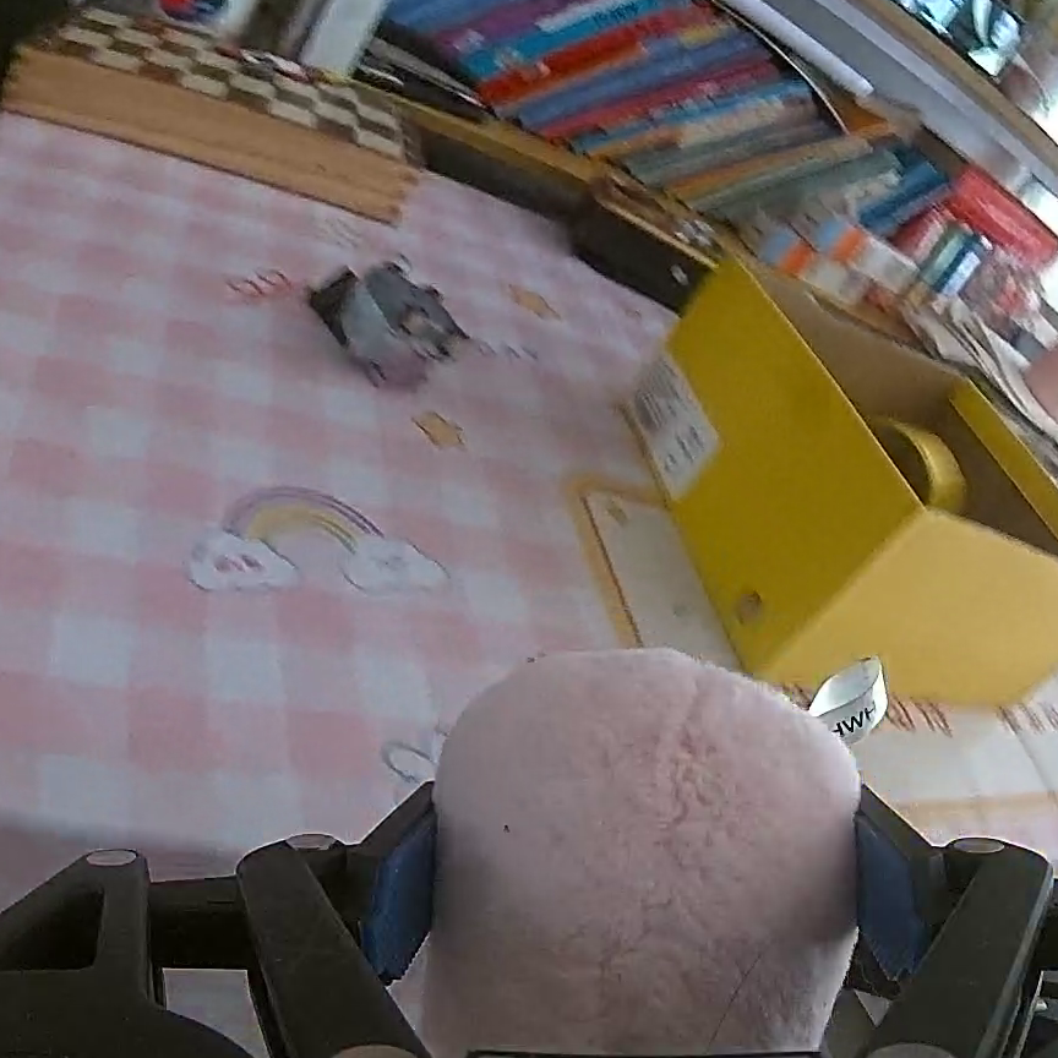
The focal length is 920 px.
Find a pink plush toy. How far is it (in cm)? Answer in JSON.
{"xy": [645, 850], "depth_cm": 11.1}
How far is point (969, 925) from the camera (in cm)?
8.1
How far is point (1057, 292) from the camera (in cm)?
128.5
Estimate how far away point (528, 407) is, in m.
0.49
